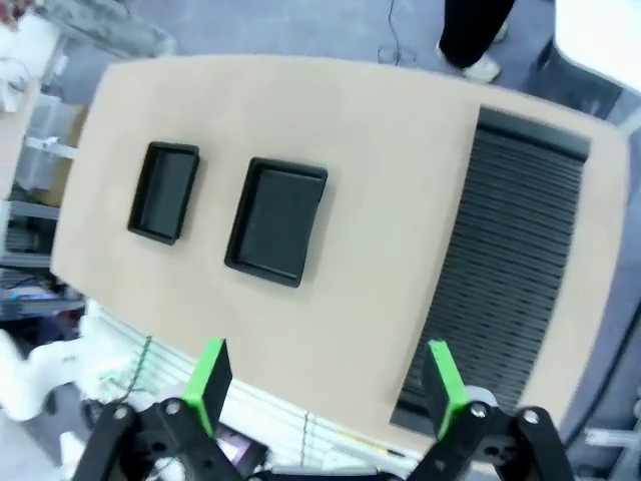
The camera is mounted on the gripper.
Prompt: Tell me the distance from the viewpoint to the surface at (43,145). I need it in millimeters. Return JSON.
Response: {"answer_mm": 1333}

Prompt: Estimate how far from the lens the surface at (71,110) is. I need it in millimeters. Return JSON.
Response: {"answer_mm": 1547}

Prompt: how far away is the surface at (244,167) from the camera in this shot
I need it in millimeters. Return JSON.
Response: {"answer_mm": 615}

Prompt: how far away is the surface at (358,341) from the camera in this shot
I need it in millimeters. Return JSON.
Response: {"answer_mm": 537}

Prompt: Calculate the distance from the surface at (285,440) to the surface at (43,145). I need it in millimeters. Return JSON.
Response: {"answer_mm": 1707}

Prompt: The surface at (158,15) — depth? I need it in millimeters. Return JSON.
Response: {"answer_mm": 1953}

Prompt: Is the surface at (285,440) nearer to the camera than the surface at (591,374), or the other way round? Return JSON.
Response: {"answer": "surface at (285,440)"}

